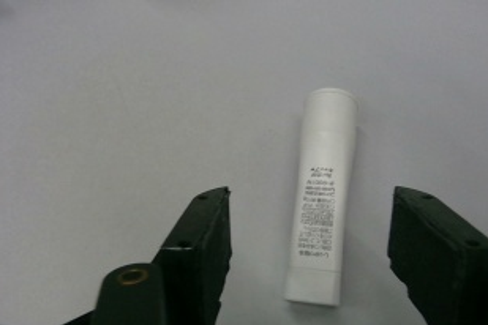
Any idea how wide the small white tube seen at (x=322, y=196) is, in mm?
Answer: Roughly 20 mm
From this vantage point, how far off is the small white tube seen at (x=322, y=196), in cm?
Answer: Roughly 13.3 cm
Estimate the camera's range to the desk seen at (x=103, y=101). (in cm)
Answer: Roughly 19.5 cm
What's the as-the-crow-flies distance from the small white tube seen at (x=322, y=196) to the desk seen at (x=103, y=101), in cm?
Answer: Roughly 14.2 cm
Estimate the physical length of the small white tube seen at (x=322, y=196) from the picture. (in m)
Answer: Roughly 0.087 m
